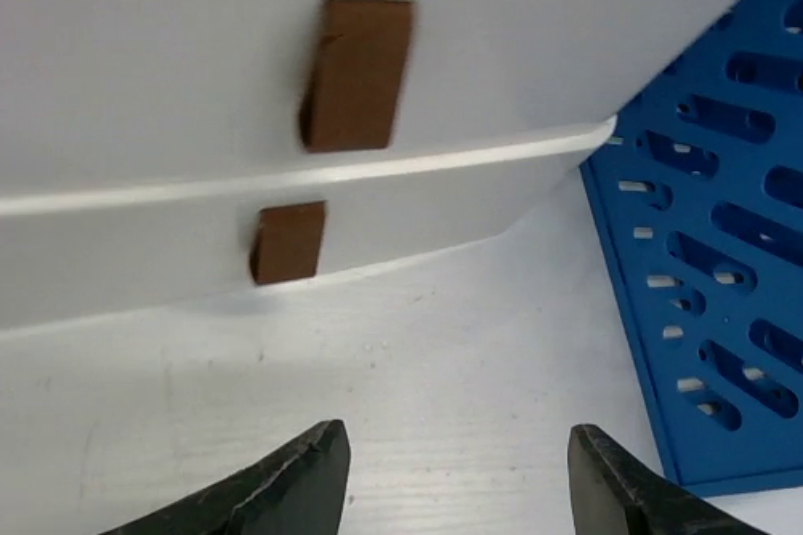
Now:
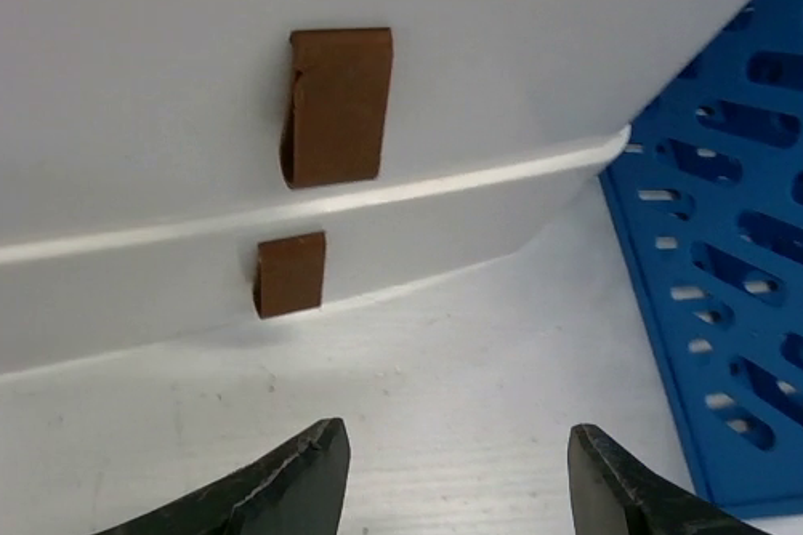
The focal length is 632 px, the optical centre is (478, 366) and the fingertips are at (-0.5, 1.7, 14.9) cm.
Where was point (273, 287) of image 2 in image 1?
[271, 255]
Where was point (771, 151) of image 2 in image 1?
[747, 146]
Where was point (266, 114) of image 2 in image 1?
[285, 80]
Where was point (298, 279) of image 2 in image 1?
[296, 248]
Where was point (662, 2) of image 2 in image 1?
out of view
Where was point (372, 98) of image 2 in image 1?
[391, 69]
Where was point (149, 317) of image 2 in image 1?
[144, 280]
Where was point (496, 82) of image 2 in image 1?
[495, 65]
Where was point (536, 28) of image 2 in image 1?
[537, 14]
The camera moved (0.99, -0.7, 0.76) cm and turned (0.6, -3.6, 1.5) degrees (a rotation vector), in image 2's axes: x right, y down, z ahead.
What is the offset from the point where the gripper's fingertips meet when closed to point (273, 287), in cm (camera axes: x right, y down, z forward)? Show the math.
In image 1: (271, 255)
Lens distortion: small
Without the rotation = (271, 255) rotated by (-0.6, 3.6, -1.5) degrees = (312, 269)
Shift in x = 312 - 273 = 39 px
Pixels from centre = 312 - 478 = -166 px
Depth = (focal length * move right - pixels from centre * move ahead) / shift = (632 * 0.99 - (-166) * 0.76) / 39 = (625.68 - (-126.16)) / 39 = 751.84 / 39 = 19.3 cm
Right of the camera = (x - centre x) * depth / focal length = (273 - 478) * 19.3 / 632 = -6.3 cm
Down from the camera = (y - centre y) * depth / focal length = (287 - 366) * 19.3 / 632 = -2.4 cm
Offset = (right, down, depth) - fingertips = (-6.3, -2.4, 19.3) - (-0.5, 1.7, 14.9) = (-5.8, -4.1, 4.4) cm
Would the fingertips close on that exact spot? no
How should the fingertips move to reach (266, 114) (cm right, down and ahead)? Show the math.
In image 1: (285, 80)
Lens distortion: small
Without the rotation = (285, 80) rotated by (-0.6, 3.6, -1.5) degrees = (321, 97)
Shift in x = 321 - 266 = 55 px
Pixels from centre = 321 - 478 = -157 px
Depth = (focal length * move right - pixels from centre * move ahead) / shift = (632 * 0.99 - (-157) * 0.76) / 55 = (625.68 - (-119.32)) / 55 = 745 / 55 = 13.5 cm
Right of the camera = (x - centre x) * depth / focal length = (266 - 478) * 13.5 / 632 = -4.5 cm
Down from the camera = (y - centre y) * depth / focal length = (114 - 366) * 13.5 / 632 = -5.4 cm
Offset = (right, down, depth) - fingertips = (-4.5, -5.4, 13.5) - (-0.5, 1.7, 14.9) = (-4.0, -7.1, -1.4) cm
Would the fingertips close on that exact spot? no
